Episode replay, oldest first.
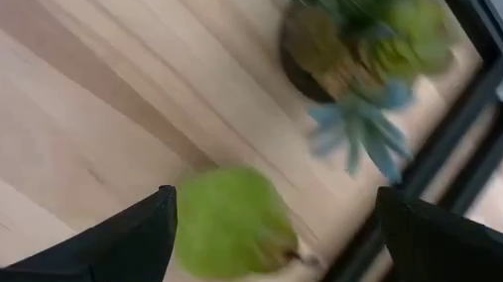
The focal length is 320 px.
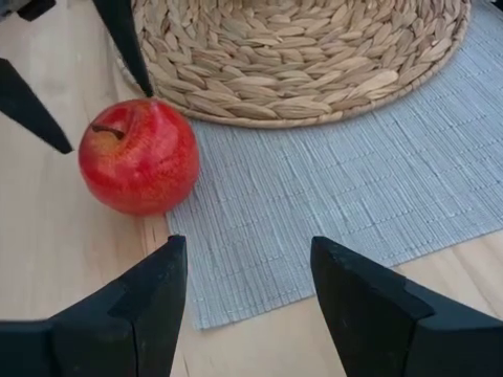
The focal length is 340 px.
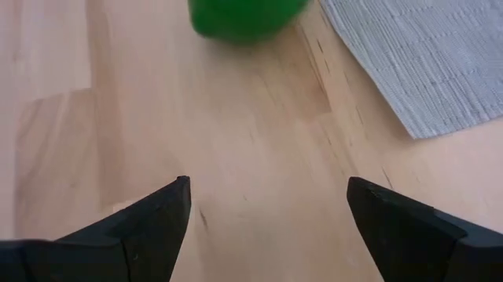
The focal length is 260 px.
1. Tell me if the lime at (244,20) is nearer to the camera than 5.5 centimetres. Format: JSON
{"estimate": false}
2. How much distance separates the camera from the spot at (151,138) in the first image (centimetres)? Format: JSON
{"estimate_cm": 21.4}
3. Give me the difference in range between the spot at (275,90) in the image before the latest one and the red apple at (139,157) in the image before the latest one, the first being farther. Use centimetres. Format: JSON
{"estimate_cm": 10.0}
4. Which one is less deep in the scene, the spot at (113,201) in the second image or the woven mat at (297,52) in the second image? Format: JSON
{"estimate": "spot at (113,201) in the second image"}
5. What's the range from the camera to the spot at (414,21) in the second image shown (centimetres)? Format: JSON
{"estimate_cm": 33.7}
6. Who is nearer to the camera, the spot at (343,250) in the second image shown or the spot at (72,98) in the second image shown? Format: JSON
{"estimate": "spot at (343,250) in the second image shown"}
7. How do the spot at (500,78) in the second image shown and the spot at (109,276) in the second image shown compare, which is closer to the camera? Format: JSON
{"estimate": "spot at (109,276) in the second image shown"}
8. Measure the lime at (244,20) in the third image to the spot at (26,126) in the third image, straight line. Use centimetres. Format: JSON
{"estimate_cm": 14.3}
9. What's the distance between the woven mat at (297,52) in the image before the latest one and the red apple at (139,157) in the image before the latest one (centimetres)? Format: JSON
{"estimate_cm": 19.8}
